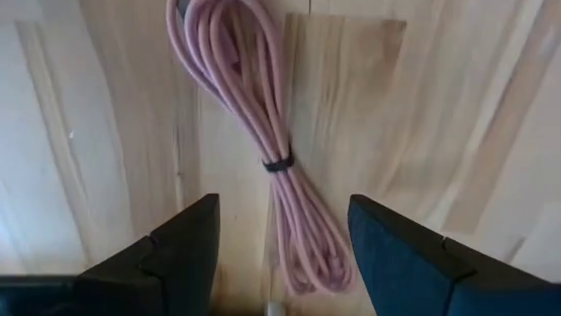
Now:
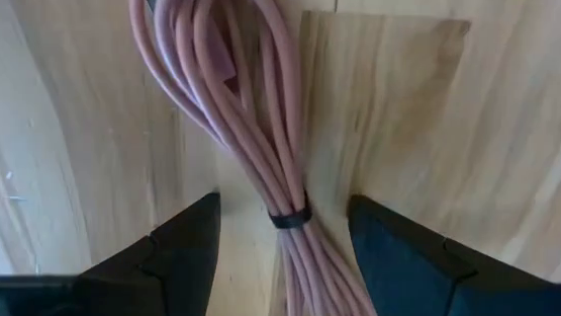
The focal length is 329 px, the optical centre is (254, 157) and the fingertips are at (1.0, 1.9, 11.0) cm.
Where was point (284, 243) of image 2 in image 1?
[274, 184]
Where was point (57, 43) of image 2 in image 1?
[111, 34]
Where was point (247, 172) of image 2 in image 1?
[246, 129]
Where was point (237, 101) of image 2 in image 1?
[240, 80]
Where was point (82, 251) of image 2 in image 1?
[122, 191]
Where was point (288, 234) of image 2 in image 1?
[276, 177]
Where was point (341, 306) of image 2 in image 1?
[319, 239]
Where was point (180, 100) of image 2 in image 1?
[201, 80]
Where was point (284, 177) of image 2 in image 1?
[273, 134]
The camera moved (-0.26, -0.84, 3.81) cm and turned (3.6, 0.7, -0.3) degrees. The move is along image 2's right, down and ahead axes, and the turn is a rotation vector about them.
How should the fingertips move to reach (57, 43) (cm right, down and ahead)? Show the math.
In image 1: (111, 34)
Lens distortion: small
With the camera's turn undone = (111, 34) rotated by (-3.6, -0.7, 0.3) degrees = (110, 56)
Parallax in x = 110 - 57 = 53 px
Pixels from centre = 110 - 254 = -144 px
Depth = (focal length · move right - pixels from centre · move ahead) / parallax = (329 · (-0.26) - (-144) · 3.81) / 53 = (-85.54 - (-548.64)) / 53 = 463.1 / 53 = 8.7 cm
Right of the camera = (x - centre x) · depth / focal length = (57 - 254) · 8.7 / 329 = -5.2 cm
Down from the camera = (y - centre y) · depth / focal length = (43 - 157) · 8.7 / 329 = -3.0 cm
Offset = (right, down, depth) - fingertips = (-5.2, -3.0, 8.7) - (1.0, 1.9, 11.0) = (-6.2, -4.9, -2.3) cm
Would closing now pinch that exact spot? no
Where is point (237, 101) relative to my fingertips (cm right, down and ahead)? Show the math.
In image 1: (240, 80)
Lens distortion: small
With the camera's turn undone = (240, 80) rotated by (-3.6, -0.7, 0.3) degrees = (237, 101)
Parallax in x = 237 - 237 = 0 px, too small to triangulate
Estimated depth ≈ 9.0 cm
Right of the camera = (x - centre x) · depth / focal length = (237 - 254) · 9.0 / 329 = -0.5 cm
Down from the camera = (y - centre y) · depth / focal length = (101 - 157) · 9.0 / 329 = -1.5 cm
Offset = (right, down, depth) - fingertips = (-0.5, -1.5, 9.0) - (1.0, 1.9, 11.0) = (-1.5, -3.4, -2.0) cm
Would closing now pinch that exact spot? no
